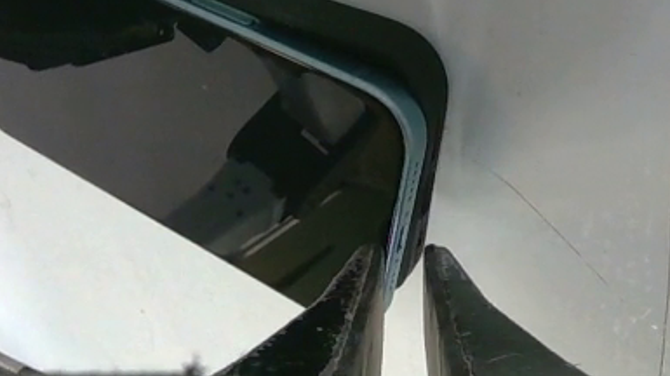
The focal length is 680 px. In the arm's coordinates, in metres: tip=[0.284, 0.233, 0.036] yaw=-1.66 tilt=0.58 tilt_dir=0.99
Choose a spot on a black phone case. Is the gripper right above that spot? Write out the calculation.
Black phone case: pixel (371, 40)
Spot straight below the gripper: (433, 220)
Gap right in the image ≈ -0.014 m
Gap up in the image ≈ 0.043 m
Image right, in the arm's axes = (cos(yaw), sin(yaw)) = (cos(-1.66), sin(-1.66)) = (-0.089, -0.996)
Image up, in the arm's axes = (-sin(yaw), cos(yaw)) = (0.996, -0.089)
Move = gap right * image right + gap up * image up = -0.014 * (-0.089, -0.996) + 0.043 * (0.996, -0.089) = (0.044, 0.010) m
Goal = tip + move = (0.284, 0.233) + (0.044, 0.010) = (0.328, 0.243) m
Length of the move = sqrt(0.044^2 + 0.010^2) = 0.045 m
Lined up (within 0.02 m)? 0.045 >= 0.02, so no
